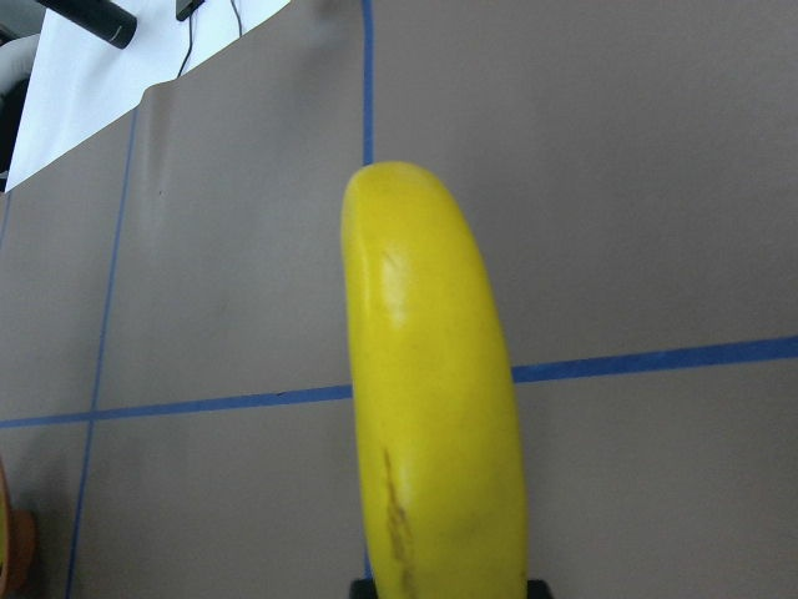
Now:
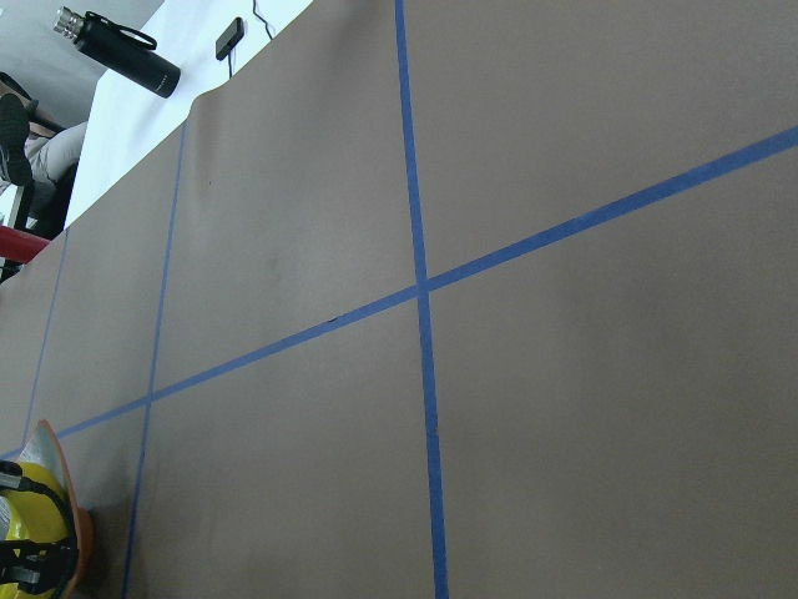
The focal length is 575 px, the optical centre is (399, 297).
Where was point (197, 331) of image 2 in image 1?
[142, 358]
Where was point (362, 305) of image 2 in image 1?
[308, 386]
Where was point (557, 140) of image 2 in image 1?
[516, 271]
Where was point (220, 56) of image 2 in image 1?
[180, 17]
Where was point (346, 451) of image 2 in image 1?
[282, 535]
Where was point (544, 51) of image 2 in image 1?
[513, 163]
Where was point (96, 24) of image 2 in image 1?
out of view
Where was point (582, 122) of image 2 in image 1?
[542, 260]
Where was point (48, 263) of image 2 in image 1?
out of view
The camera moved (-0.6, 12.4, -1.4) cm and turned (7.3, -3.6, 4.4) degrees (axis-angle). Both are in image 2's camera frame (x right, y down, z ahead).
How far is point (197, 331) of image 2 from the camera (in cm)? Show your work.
In image 1: (142, 358)
Lens distortion: small
Without the rotation = (142, 358) rotated by (-7.3, 3.6, -4.4) degrees = (187, 449)
Parallax in y = 449 - 331 = 118 px
Pixels from centre = 449 - 297 = 152 px
Depth = (focal length · move down - pixels from centre · move ahead) / parallax = (575 · 12.4 - 152 · (-1.4)) / 118 = (7130 - (-212.8)) / 118 = 7342.8 / 118 = 62.2 cm
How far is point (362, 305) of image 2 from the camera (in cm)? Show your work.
In image 1: (308, 386)
Lens distortion: small
Without the rotation = (308, 386) rotated by (-7.3, 3.6, -4.4) degrees = (353, 467)
Parallax in y = 467 - 305 = 162 px
Pixels from centre = 467 - 297 = 170 px
Depth = (focal length · move down - pixels from centre · move ahead) / parallax = (575 · 12.4 - 170 · (-1.4)) / 162 = (7130 - (-238)) / 162 = 7368 / 162 = 45.5 cm
